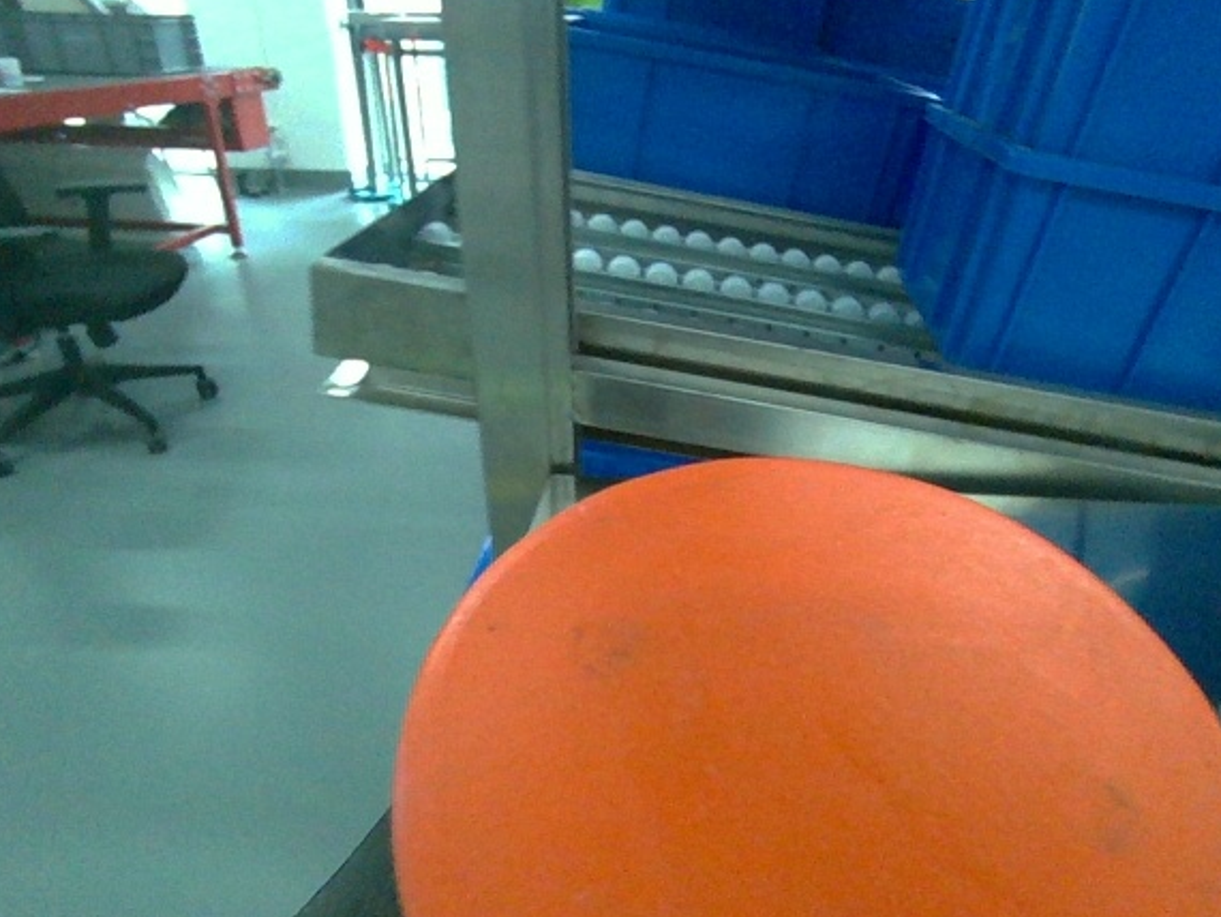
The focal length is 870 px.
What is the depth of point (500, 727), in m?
0.067
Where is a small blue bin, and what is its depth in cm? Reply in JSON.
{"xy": [802, 133], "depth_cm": 102.6}
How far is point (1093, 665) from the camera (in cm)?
7.0
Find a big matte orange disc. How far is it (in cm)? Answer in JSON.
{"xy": [774, 727], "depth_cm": 6.5}
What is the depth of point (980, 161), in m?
0.679
